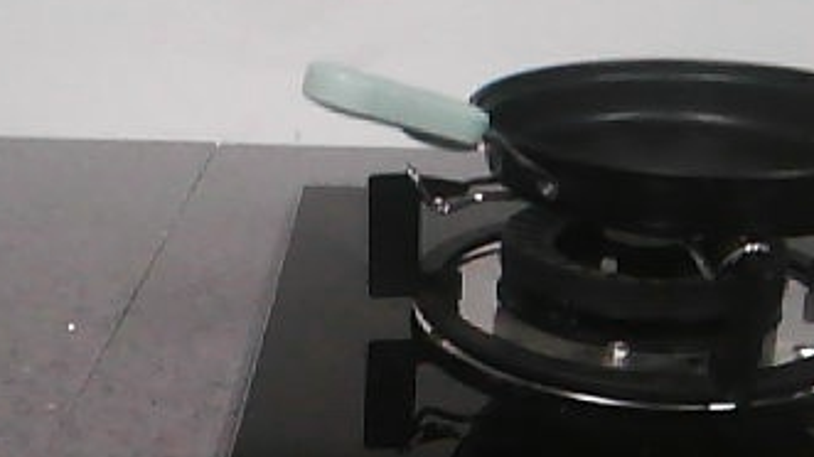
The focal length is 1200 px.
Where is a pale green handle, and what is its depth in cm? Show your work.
Location: (448, 119)
Edge pixels: (306, 79), (486, 131)
Size in pixels = √((486 - 306)² + (131 - 79)²) = 187 px
True size ≈ 6.1 cm
Distance from the camera = focal length · true size / size in pixels = 1200 · 6.1 / 187 = 39.1 cm
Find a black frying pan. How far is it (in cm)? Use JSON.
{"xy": [689, 148], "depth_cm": 50.1}
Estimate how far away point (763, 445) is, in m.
0.39
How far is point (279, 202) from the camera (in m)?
0.63
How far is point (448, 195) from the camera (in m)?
0.45
